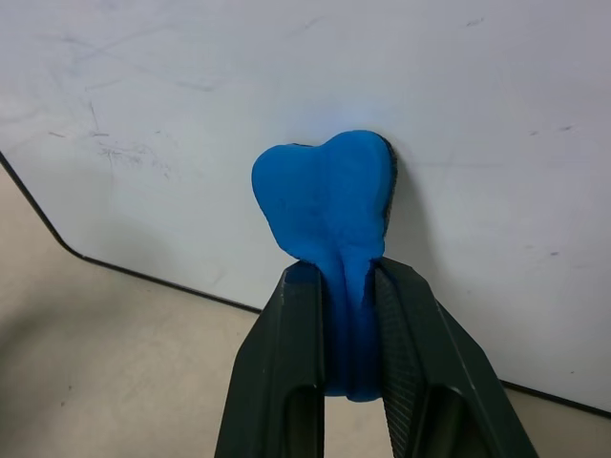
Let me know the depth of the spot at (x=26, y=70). Around 120 mm
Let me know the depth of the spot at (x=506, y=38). Around 74 mm
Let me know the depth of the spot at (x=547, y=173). Around 88 mm
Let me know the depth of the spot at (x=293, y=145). Around 97 mm
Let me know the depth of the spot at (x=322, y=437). Around 65 mm
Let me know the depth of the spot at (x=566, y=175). Around 87 mm
